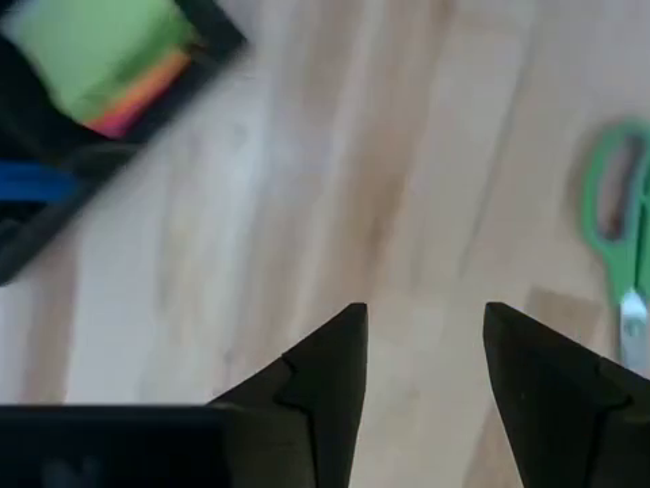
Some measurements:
Input: sideways offset the small blue eraser located at (10, 182) vs gripper
Give it in metres.
Output: 0.209 m to the left.
